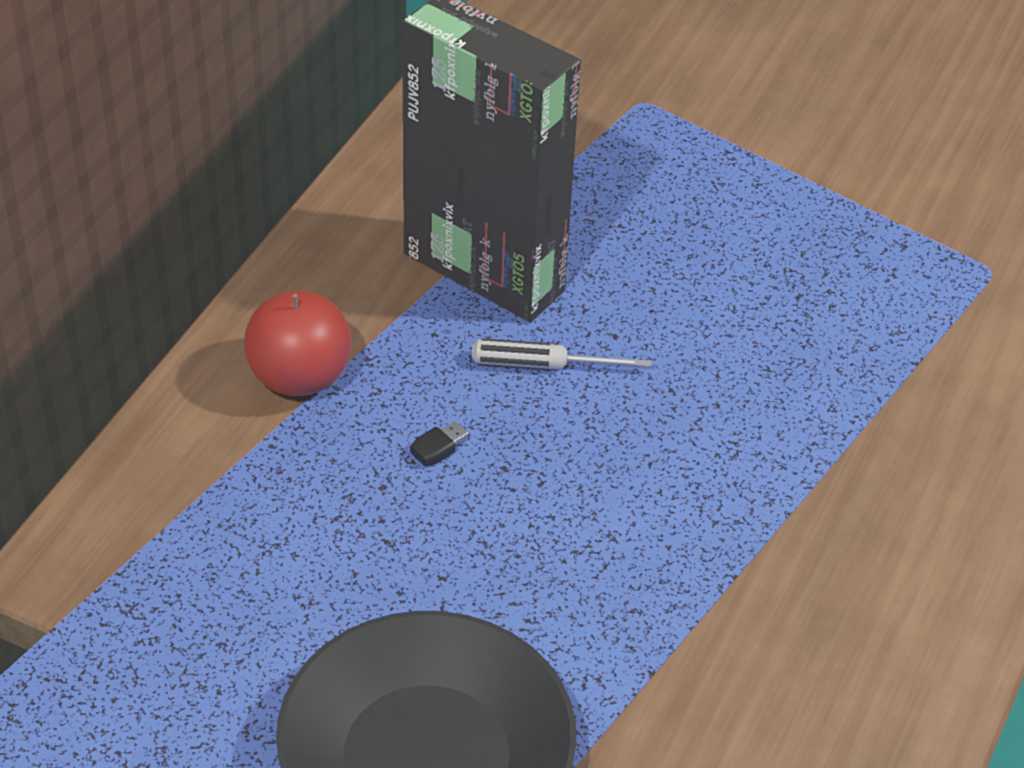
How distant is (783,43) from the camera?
1.495 m

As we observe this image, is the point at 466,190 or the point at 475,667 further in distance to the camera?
the point at 466,190

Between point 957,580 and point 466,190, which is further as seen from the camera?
point 466,190

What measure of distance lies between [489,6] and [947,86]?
317 mm

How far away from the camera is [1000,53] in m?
1.495

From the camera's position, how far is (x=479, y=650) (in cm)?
111.7

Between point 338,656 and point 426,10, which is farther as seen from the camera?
point 426,10

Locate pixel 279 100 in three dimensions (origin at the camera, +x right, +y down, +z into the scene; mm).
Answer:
(-207, -252, 1944)

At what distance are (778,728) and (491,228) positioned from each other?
1.125 ft

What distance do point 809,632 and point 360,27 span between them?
1.054 m

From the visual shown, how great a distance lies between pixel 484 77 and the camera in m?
1.194

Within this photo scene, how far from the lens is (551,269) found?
50.74 inches

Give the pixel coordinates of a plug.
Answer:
(438, 443)

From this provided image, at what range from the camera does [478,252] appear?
129.1 centimetres

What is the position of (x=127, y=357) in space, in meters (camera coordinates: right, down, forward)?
(-0.325, -0.022, 1.847)

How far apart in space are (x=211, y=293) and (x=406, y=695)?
0.903 m

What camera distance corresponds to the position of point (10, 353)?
1664 millimetres

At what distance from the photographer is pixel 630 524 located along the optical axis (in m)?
1.198
